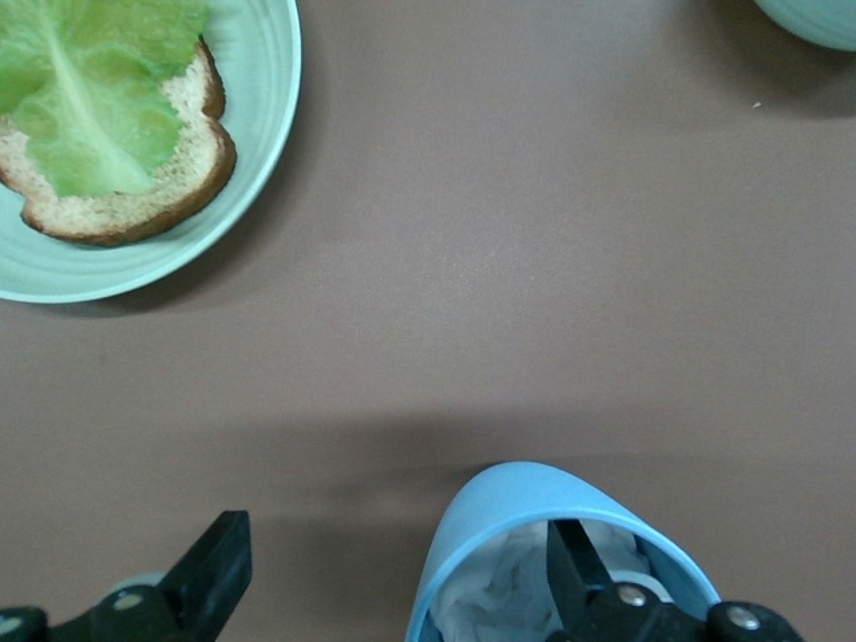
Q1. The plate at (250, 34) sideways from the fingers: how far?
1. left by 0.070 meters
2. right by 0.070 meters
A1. 1.

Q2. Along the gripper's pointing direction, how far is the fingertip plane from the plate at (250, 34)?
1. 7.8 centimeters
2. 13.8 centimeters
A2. 1.

